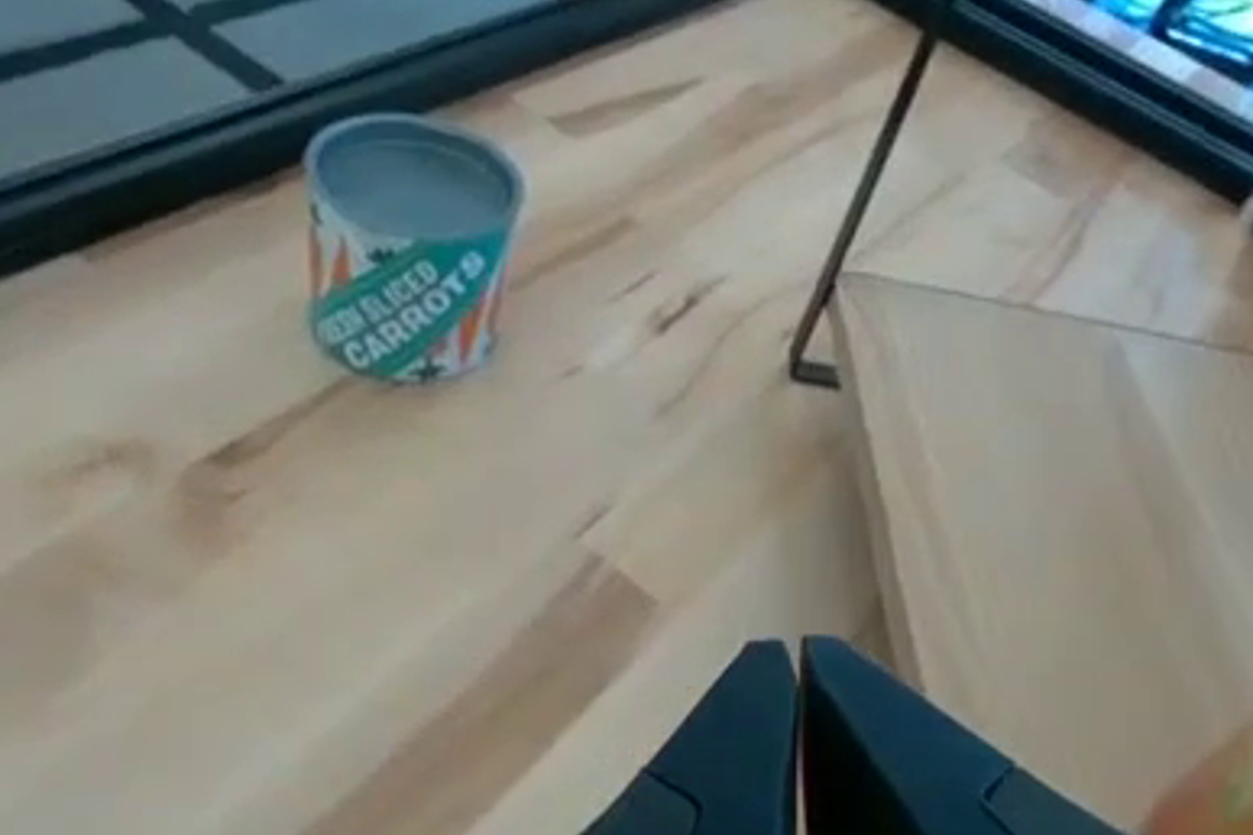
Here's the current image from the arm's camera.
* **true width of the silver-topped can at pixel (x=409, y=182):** 5.7 cm.
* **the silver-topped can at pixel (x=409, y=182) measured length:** 8.4 cm.
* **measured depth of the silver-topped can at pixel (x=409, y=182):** 32.4 cm.
